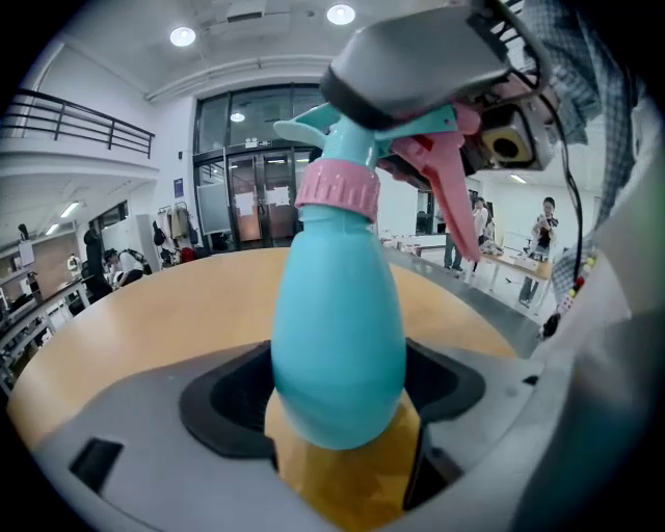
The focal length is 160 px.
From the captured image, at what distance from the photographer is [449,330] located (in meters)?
0.165

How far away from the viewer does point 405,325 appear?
0.614ft

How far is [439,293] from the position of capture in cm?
25.4

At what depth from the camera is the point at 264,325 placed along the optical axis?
19.4 centimetres

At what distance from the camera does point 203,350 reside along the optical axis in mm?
142

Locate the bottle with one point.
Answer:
[338,334]

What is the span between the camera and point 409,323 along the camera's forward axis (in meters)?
0.190
